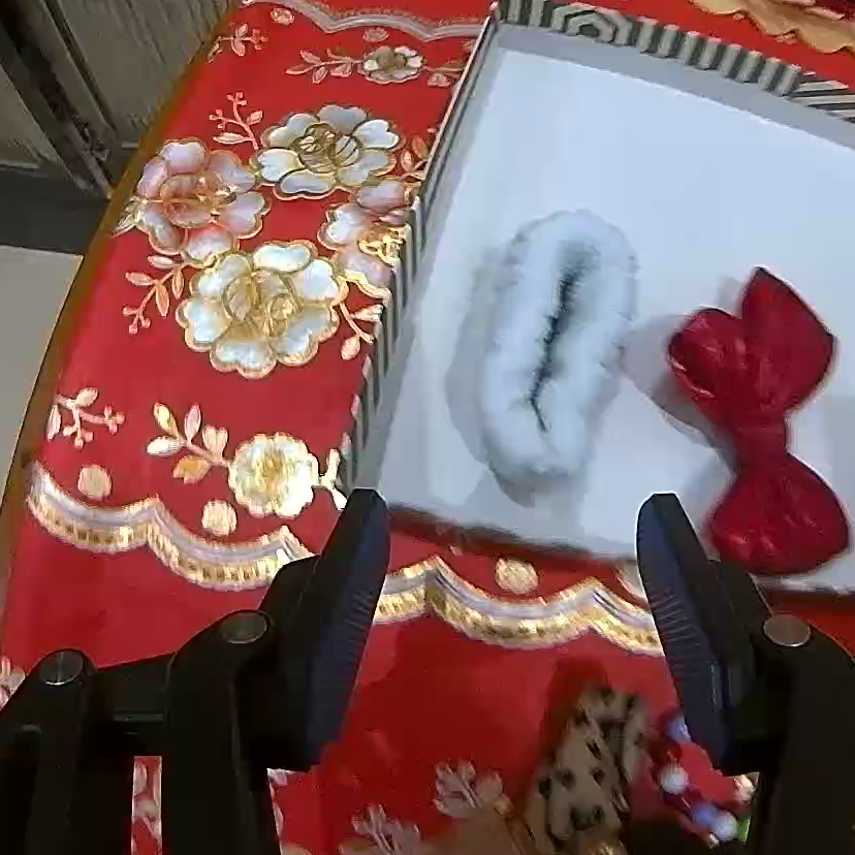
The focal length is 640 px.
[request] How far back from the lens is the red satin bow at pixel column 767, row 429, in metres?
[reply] About 0.204 metres.
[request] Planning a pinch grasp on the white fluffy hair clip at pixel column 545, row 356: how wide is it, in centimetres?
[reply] About 4.0 centimetres, judging by the image.
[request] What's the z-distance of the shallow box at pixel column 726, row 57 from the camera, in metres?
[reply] Close to 0.262 metres.
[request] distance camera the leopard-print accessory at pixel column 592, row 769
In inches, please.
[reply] Around 6.3 inches.
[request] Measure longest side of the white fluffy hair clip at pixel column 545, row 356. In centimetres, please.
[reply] Estimated 8.4 centimetres.
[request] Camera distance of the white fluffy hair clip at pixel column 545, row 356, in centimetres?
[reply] It's roughly 18.2 centimetres from the lens.
